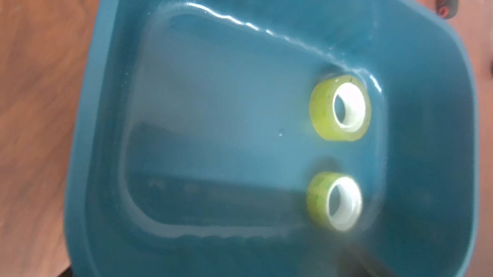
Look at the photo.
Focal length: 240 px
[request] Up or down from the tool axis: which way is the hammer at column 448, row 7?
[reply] up
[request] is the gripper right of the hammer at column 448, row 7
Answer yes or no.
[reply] No
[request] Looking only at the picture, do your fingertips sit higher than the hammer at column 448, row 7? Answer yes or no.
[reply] No
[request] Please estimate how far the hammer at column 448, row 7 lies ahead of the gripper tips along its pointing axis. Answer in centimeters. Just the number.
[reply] 23.4
